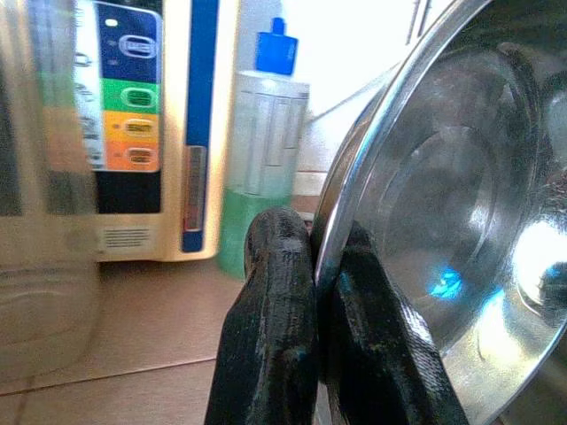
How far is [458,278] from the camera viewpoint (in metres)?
0.172

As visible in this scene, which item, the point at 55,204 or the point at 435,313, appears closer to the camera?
the point at 435,313

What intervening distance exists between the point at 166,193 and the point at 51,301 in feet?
0.318

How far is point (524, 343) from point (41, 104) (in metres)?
0.253

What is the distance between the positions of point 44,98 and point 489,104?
193 millimetres

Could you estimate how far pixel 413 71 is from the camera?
0.202ft

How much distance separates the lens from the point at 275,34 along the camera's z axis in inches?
9.69

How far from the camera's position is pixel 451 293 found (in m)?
0.171

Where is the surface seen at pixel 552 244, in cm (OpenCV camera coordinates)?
(12.7, 1.6, 16.9)

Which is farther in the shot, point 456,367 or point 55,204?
point 55,204

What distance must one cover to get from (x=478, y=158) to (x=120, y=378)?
22.4 cm

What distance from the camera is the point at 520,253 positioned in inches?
6.92

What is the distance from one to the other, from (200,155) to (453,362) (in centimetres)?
19.8

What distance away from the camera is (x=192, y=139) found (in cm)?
24.6

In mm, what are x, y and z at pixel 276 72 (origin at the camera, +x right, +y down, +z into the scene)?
(-7, -101, 257)

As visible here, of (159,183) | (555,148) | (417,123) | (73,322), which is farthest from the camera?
(159,183)

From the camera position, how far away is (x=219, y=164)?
0.862ft

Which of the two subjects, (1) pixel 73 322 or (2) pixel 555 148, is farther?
(1) pixel 73 322

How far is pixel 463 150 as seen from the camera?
0.140m

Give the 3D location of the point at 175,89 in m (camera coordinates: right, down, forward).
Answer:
(-0.070, -0.078, 0.227)

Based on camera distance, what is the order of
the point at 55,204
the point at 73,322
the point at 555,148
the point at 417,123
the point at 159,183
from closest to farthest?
the point at 417,123 < the point at 555,148 < the point at 55,204 < the point at 73,322 < the point at 159,183

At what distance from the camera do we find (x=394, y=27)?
460 mm

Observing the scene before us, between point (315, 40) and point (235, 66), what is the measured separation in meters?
0.236
